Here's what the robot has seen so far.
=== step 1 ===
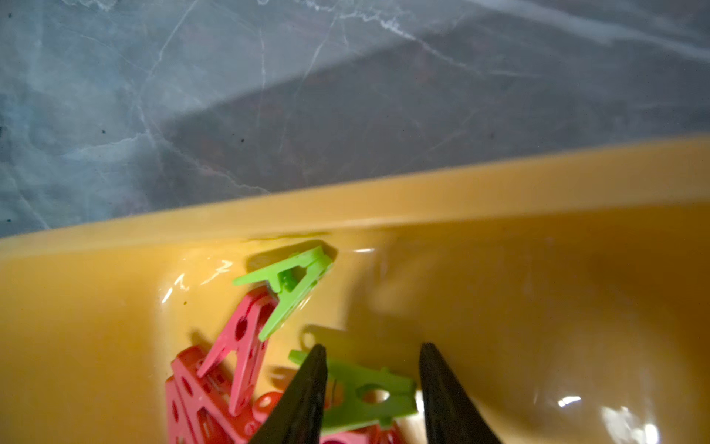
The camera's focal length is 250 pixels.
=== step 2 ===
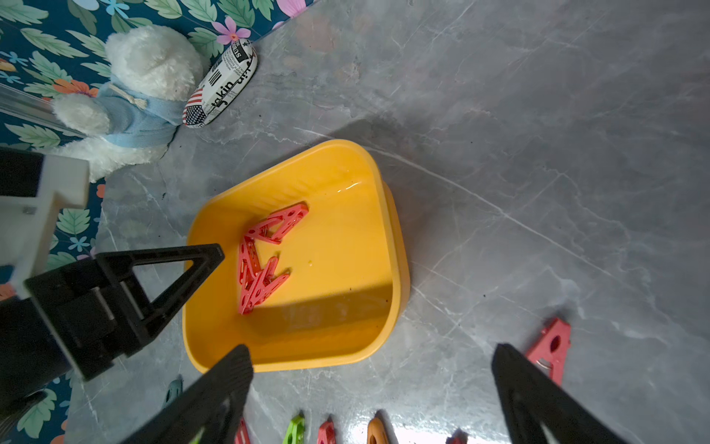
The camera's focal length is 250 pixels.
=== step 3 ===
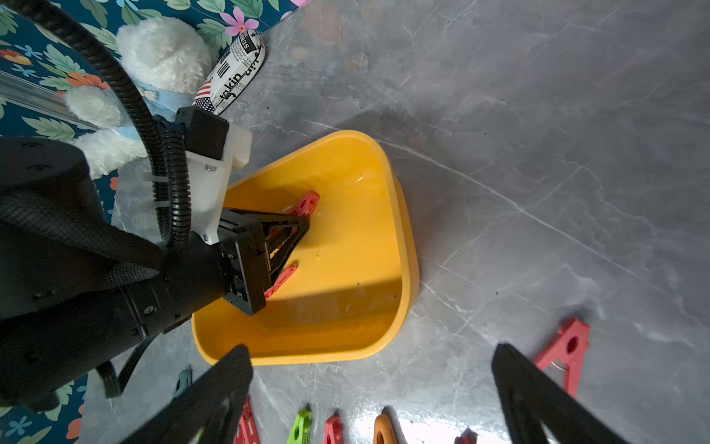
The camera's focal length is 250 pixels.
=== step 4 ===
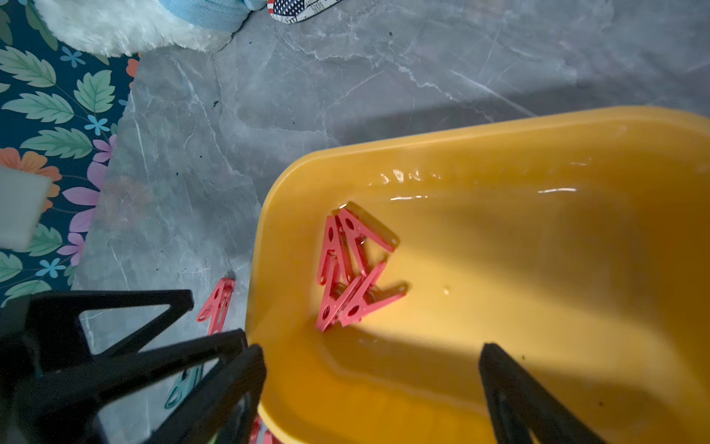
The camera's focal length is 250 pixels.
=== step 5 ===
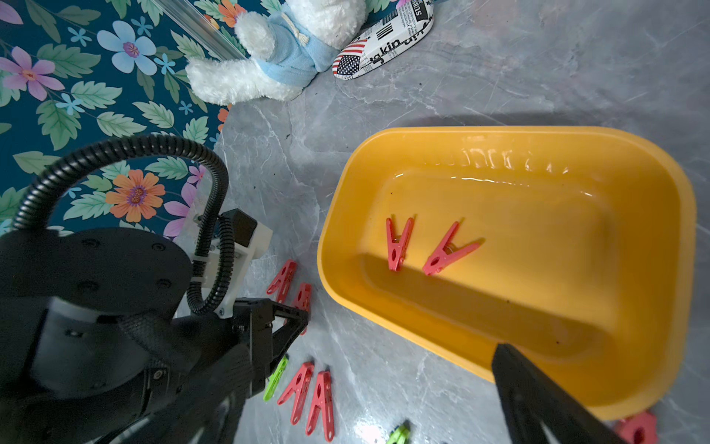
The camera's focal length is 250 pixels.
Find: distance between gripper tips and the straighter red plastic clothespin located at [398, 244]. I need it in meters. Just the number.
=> 0.174
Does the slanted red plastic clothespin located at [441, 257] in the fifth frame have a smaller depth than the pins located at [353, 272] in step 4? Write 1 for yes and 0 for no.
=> 0
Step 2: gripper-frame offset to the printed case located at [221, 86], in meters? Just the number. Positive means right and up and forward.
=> (-0.217, 0.085, 0.347)
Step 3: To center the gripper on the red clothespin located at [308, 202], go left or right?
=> left
